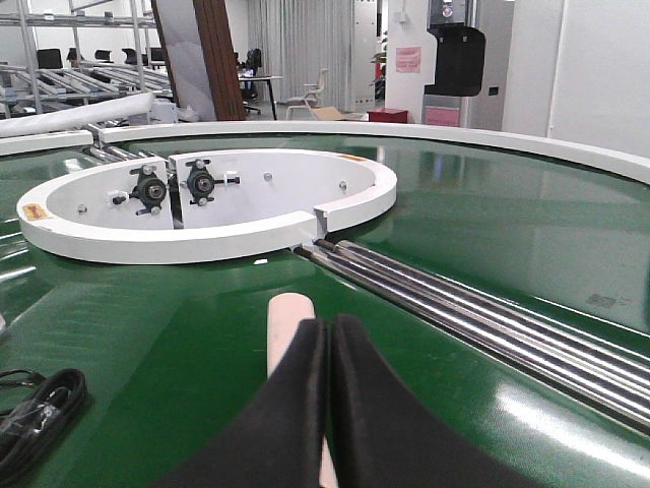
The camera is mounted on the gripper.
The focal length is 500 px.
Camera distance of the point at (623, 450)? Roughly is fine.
About 34 centimetres
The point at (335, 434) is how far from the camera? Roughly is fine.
About 9 centimetres
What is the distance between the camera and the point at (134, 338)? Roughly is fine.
About 48 centimetres
